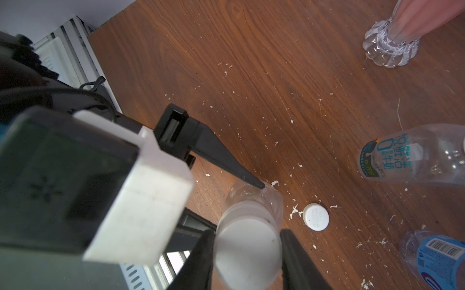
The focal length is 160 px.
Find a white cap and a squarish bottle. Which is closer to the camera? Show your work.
White cap: pixel (315, 213), depth: about 28.0 cm
Squarish bottle: pixel (419, 155), depth: about 17.5 cm
Compare the depths: 17.5 < 28.0
Closer: squarish bottle
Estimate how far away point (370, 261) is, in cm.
26.9
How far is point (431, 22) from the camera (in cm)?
22.3
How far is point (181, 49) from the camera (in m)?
0.366
